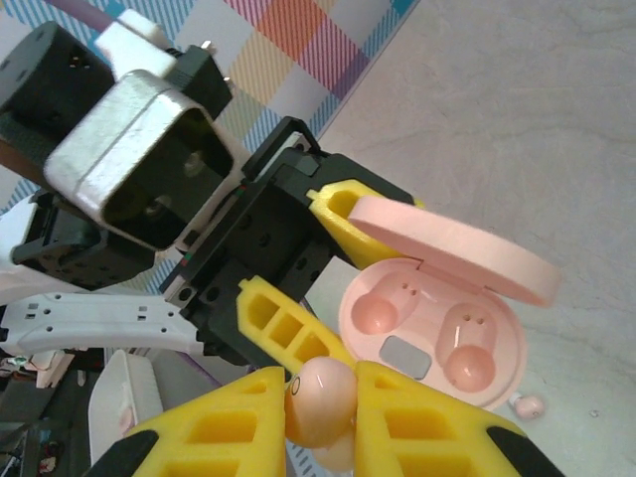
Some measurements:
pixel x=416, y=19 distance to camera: 58.6 cm
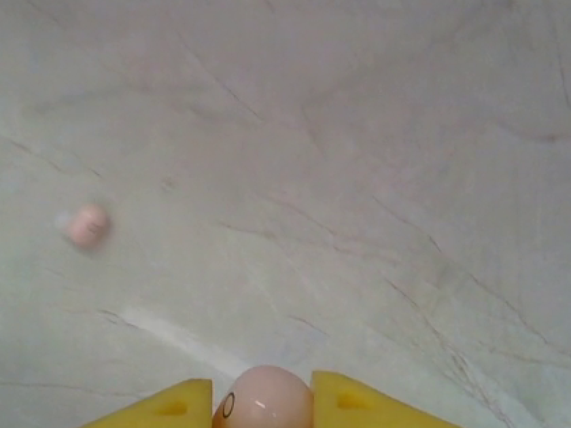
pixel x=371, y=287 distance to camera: 22.1 cm
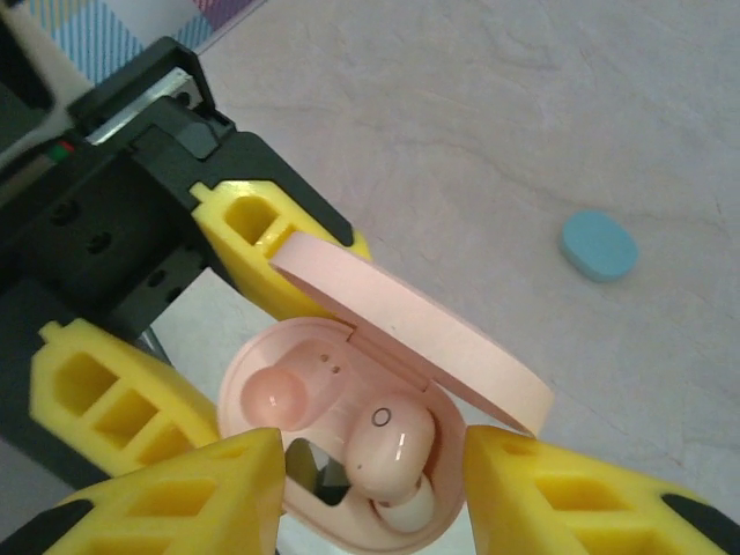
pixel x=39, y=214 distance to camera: 9.7 cm
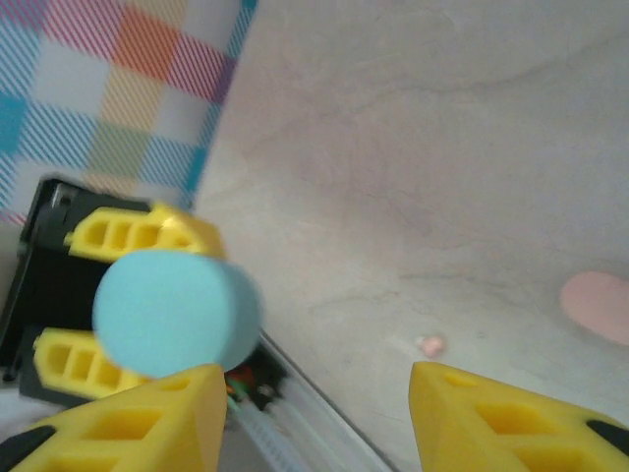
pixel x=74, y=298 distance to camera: 17.6 cm
